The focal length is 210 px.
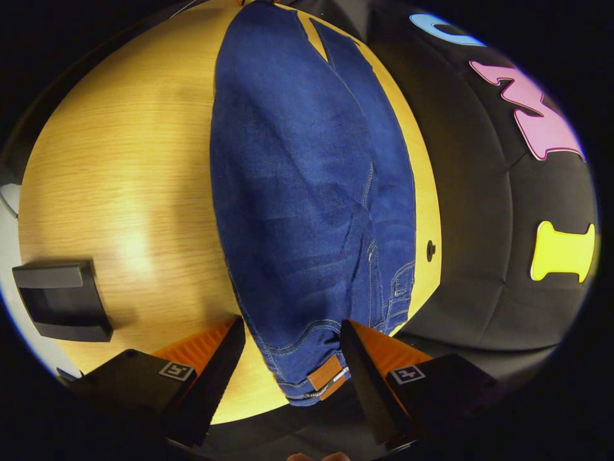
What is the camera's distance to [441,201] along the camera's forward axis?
1.606ft

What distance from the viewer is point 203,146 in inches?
4.64

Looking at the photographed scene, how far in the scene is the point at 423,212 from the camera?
0.408 meters

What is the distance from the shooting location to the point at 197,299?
0.375ft

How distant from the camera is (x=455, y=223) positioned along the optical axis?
18.29 inches

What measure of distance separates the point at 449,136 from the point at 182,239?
0.654 m

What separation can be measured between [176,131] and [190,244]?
0.298 ft

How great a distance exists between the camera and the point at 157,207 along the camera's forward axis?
0.330ft

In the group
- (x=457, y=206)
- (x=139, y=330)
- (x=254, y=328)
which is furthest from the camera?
(x=457, y=206)

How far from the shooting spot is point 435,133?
448 mm

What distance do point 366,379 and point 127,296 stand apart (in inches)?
5.77

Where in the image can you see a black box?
(62,301)

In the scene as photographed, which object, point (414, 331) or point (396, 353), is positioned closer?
point (396, 353)

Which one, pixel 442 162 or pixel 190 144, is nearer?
pixel 190 144

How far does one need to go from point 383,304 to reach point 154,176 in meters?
0.298

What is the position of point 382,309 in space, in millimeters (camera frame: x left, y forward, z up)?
(-108, 253, -123)

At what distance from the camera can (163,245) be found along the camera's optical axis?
0.339 ft

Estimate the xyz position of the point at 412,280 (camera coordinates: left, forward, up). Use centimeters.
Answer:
(-19.8, 33.4, -10.3)
